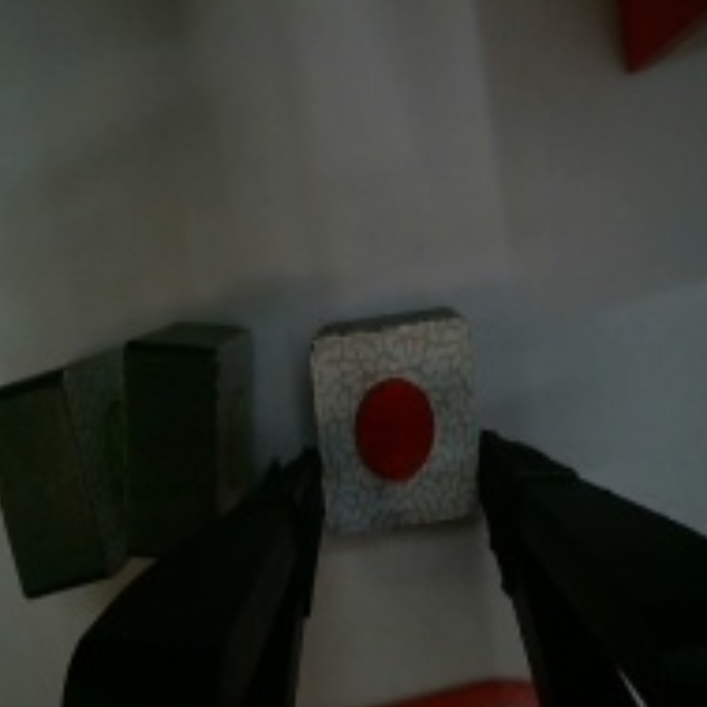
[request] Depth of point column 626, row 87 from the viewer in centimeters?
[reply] 13.4 centimetres.
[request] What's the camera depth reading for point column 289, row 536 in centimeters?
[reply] 10.7 centimetres.
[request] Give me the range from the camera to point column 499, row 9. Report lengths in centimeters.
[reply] 13.4 centimetres.
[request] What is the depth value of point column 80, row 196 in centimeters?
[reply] 14.3 centimetres.
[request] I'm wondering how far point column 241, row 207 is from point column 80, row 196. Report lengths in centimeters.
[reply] 3.9 centimetres.
